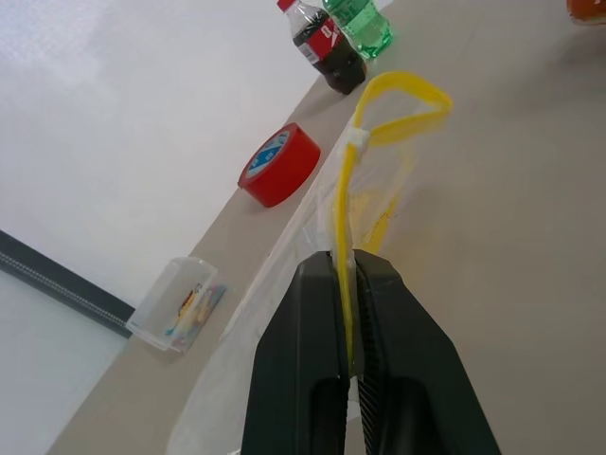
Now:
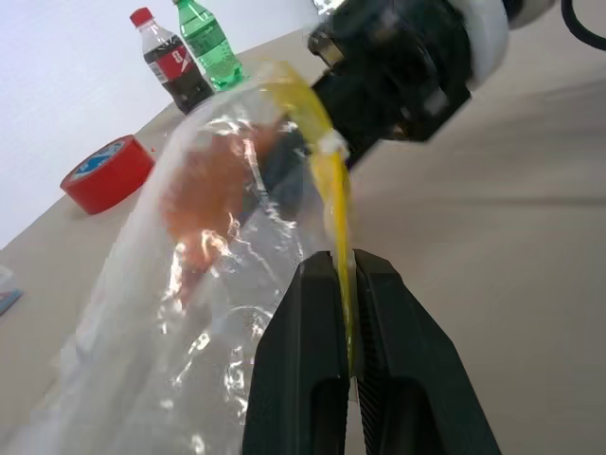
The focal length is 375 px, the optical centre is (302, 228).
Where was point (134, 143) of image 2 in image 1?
[299, 131]
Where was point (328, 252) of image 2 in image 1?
on the gripper
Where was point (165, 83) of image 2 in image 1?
[316, 63]
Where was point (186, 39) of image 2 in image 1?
[329, 10]
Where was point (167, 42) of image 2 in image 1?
[314, 18]
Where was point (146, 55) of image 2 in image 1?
[295, 38]
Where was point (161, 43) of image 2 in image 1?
[309, 21]
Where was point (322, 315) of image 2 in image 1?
on the gripper
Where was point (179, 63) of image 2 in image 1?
[329, 38]
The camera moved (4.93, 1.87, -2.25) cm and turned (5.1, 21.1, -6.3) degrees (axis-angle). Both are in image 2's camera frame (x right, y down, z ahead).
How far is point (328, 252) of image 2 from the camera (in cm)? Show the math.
In image 1: it moves with the camera, so can't triangulate
Depth ≈ 8.7 cm
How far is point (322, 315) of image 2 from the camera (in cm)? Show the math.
In image 1: it moves with the camera, so can't triangulate
Depth ≈ 6.7 cm
